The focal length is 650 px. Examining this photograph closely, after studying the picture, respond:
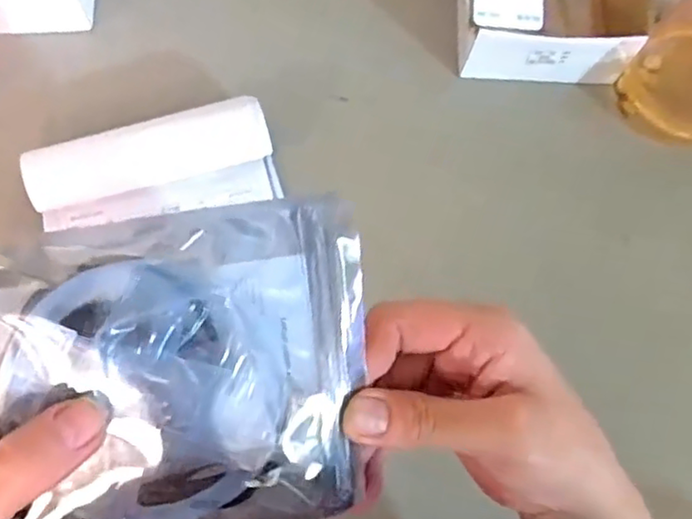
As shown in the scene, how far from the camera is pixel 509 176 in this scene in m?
0.697

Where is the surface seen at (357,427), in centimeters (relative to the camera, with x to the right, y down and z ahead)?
(0.4, 6.6, 25.2)

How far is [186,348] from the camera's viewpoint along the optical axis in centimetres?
22.7

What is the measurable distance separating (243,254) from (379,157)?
489 millimetres

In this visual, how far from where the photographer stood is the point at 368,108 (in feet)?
2.283

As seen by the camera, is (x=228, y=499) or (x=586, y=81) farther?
(x=586, y=81)

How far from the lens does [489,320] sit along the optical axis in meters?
0.261

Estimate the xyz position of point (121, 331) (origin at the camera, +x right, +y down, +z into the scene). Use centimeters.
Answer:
(-7.9, 2.5, 21.8)

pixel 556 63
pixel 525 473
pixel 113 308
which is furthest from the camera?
pixel 556 63

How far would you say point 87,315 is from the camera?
0.215 metres

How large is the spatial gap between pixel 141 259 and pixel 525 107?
1.814 feet

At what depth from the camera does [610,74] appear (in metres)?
0.674

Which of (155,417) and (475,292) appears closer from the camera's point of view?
(155,417)

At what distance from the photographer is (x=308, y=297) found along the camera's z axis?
242mm

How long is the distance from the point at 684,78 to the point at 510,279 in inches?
9.58

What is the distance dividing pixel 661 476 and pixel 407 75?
458mm

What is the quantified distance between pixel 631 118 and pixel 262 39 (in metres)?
0.387

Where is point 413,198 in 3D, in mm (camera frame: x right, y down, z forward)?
(70, -64, 709)

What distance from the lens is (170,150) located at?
560 millimetres

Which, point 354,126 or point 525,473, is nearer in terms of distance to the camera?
point 525,473

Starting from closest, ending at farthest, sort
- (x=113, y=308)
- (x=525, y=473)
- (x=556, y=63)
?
(x=113, y=308)
(x=525, y=473)
(x=556, y=63)

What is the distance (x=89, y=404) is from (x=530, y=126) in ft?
1.906

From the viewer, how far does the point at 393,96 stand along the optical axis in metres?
0.695
